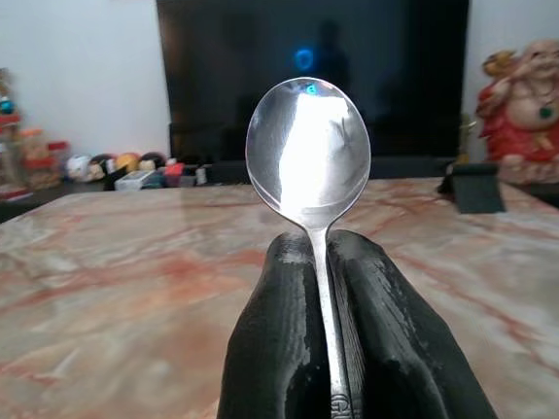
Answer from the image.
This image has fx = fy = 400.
Prompt: How much extra distance from the camera does the point at (556, 113) have compared with the point at (410, 291)?
Response: ~1.161 metres

Prompt: Find the real distance, not the image one, between the point at (556, 113) and the point at (264, 133).
Response: ~1.452 metres

Prompt: I'm trying to tell which is farther from the camera, the point at (196, 291) or the point at (264, 133).
Response: The point at (196, 291)

Prompt: If I'm looking through this camera, how far away is the point at (104, 384)?
Response: ~0.272 metres

Prompt: How far does the camera sit from the point at (291, 182)?
Response: ~0.118 metres

Prompt: Estimate the true distance between the point at (410, 291) and the point at (196, 291).
Response: ~0.340 metres

Prompt: Between the point at (104, 384) and the point at (266, 127), how far is it?
Response: ~0.240 metres

